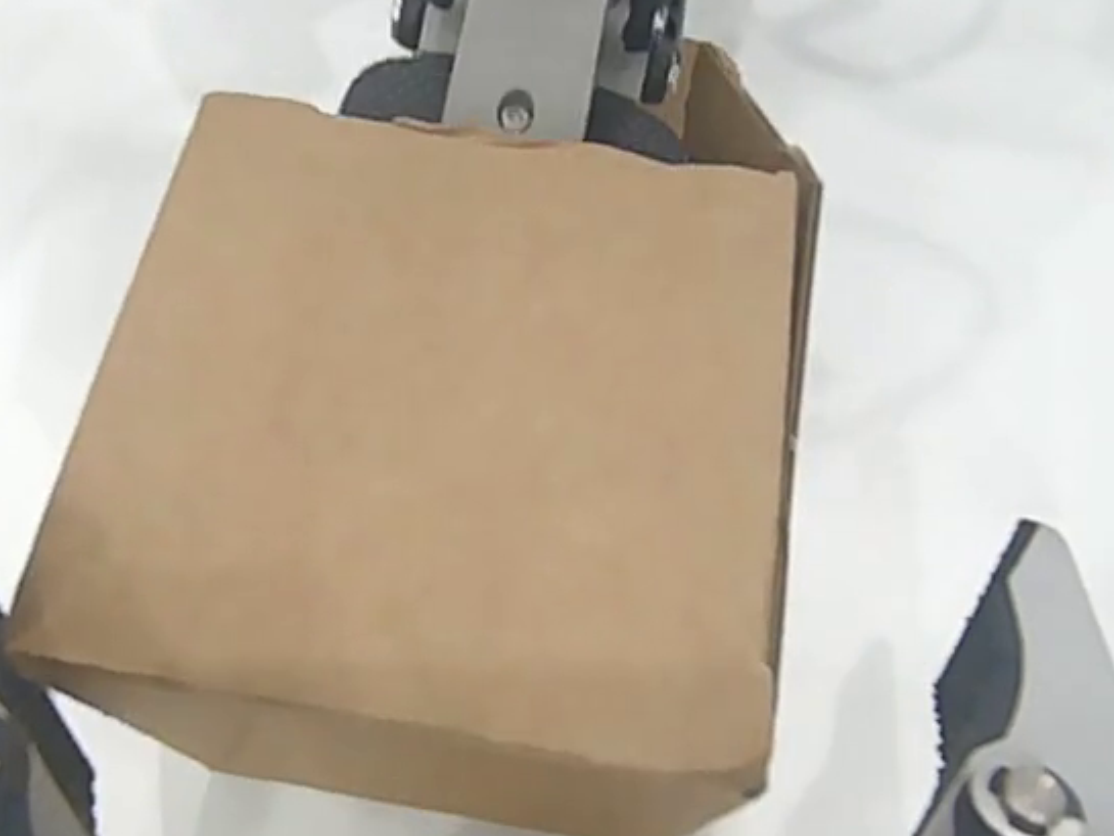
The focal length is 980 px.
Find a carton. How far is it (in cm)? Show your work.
Location: (442, 409)
Opposite edges: (104, 357), (790, 477)
Size in the image = √((790 - 104)² + (477 - 357)²) = 696 px
Real size ≈ 7.8 cm
Depth = focal length · real size / size in the image = 980 · 7.8 / 696 = 11.0 cm
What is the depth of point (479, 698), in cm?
9.6
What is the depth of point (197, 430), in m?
0.108
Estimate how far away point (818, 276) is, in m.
0.217
